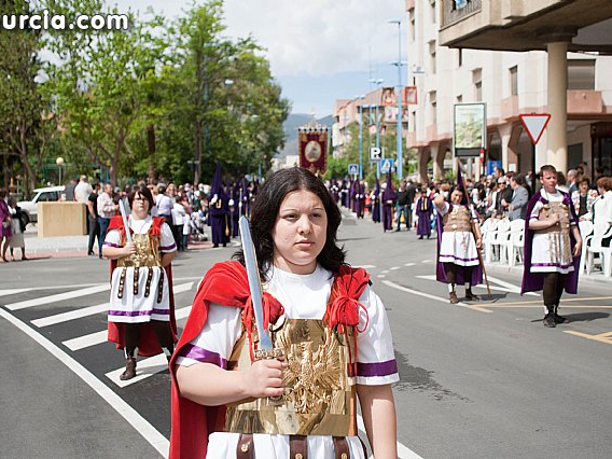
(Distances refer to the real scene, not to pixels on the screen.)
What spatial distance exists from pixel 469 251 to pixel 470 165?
44368 mm

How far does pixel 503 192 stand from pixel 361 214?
30.0 meters

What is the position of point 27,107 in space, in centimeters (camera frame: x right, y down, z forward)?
(-1301, -571, 4297)

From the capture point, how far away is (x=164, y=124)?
191 ft

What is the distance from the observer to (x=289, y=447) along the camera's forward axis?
2838 millimetres

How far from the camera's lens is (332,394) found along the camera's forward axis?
114 inches

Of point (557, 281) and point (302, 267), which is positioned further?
point (557, 281)

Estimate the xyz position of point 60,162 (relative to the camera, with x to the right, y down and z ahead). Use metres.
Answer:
(-13.20, -3.63, 49.50)

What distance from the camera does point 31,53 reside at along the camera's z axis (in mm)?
43186

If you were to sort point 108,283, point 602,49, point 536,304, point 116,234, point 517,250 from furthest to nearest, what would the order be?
point 602,49 > point 517,250 > point 108,283 > point 536,304 > point 116,234

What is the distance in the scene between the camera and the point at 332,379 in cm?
291

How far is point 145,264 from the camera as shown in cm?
839

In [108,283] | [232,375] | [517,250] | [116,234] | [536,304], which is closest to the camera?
[232,375]

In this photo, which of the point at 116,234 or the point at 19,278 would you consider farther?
the point at 19,278

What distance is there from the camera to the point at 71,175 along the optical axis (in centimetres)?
7169

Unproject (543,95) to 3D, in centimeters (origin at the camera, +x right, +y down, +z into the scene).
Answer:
(1135, -641, 4376)

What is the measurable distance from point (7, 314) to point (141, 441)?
781cm

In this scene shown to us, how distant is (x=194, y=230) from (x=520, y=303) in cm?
1854

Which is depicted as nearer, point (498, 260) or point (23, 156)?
point (498, 260)

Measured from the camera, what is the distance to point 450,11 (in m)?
24.7

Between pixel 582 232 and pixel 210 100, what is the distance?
42.2 meters

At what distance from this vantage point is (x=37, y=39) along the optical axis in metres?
42.7

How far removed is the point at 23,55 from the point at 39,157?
5.31m
